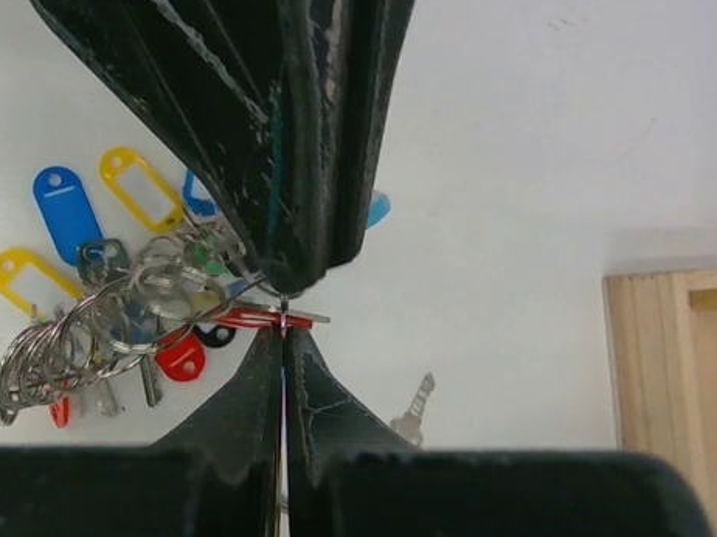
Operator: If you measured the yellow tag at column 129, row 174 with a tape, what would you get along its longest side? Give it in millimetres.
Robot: Around 49 millimetres long.
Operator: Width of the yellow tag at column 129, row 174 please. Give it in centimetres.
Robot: The yellow tag at column 129, row 174: about 2.2 centimetres.
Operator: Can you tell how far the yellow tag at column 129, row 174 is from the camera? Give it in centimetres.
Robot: The yellow tag at column 129, row 174 sits about 29.5 centimetres away.
